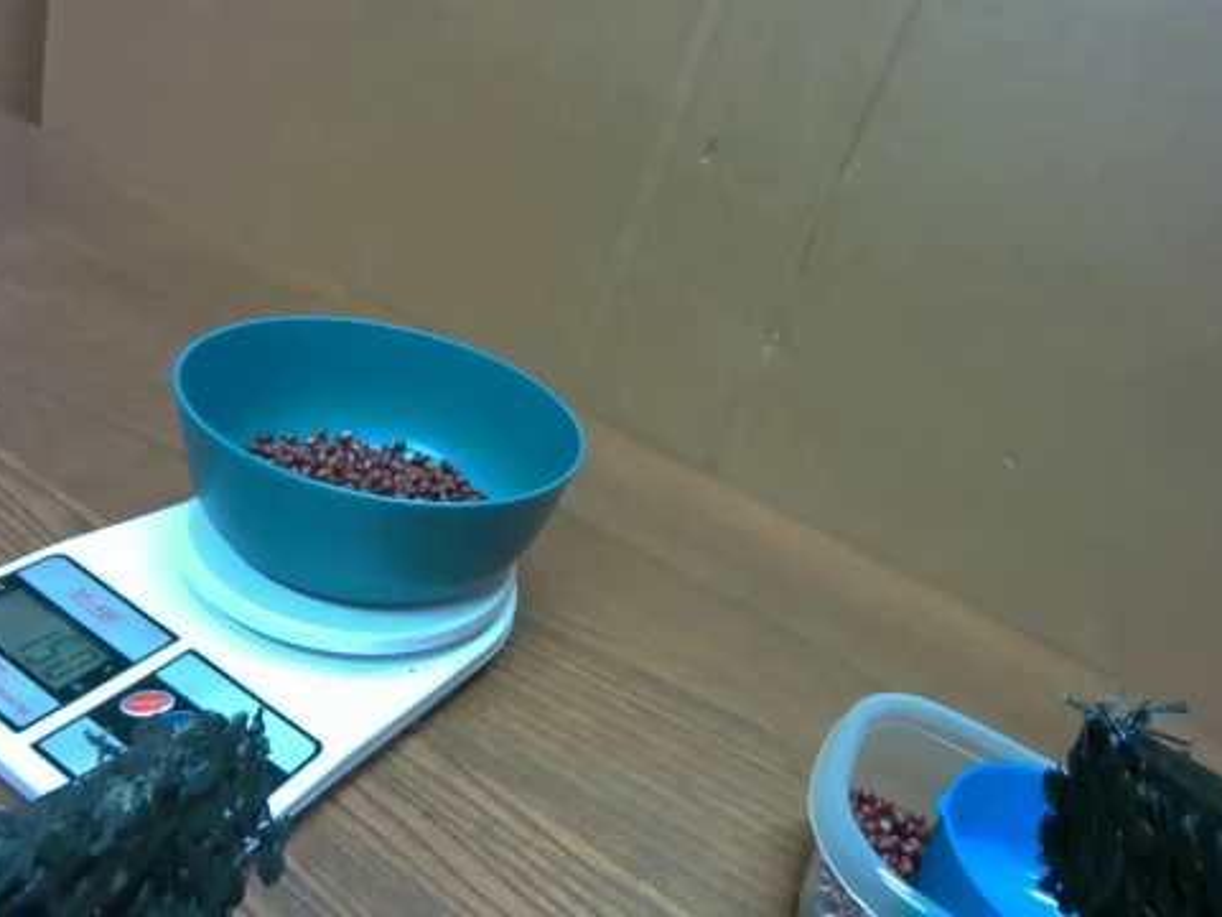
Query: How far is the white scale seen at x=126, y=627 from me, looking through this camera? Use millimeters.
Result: ~301 millimeters
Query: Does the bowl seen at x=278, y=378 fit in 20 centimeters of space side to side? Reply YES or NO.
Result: YES
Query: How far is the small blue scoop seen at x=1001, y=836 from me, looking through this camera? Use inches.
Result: ~12.2 inches
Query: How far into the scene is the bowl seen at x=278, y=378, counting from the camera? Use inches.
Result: ~15.4 inches
